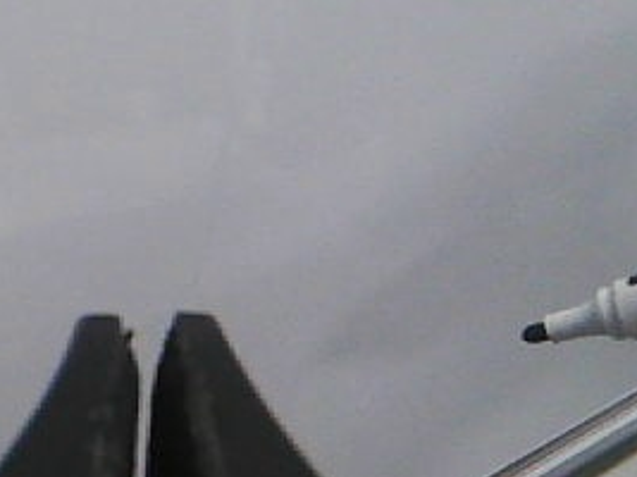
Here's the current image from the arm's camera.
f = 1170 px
Can you see whether the spot at <132, 132> or the spot at <430, 437> is farther from the camera?
Answer:
the spot at <430, 437>
If you measured straight from the spot at <132, 132> to the spot at <254, 306> with a ruler, what would you get?
Answer:
approximately 75 millimetres
The spot at <48, 454> from the spot at <82, 34>, distance?
Answer:
approximately 164 millimetres
depth check: the spot at <254, 306> vs the spot at <48, 454>, which is farther
Answer:
the spot at <254, 306>
Which of these two is further from the camera: the spot at <521, 423>, the spot at <502, 48>?
Answer:
the spot at <521, 423>
Guess how far the spot at <82, 34> is from the lens.
Answer:
approximately 238 millimetres
Quick check: how far is the spot at <502, 48> from the spot at <521, 423>?
Answer:
approximately 167 millimetres
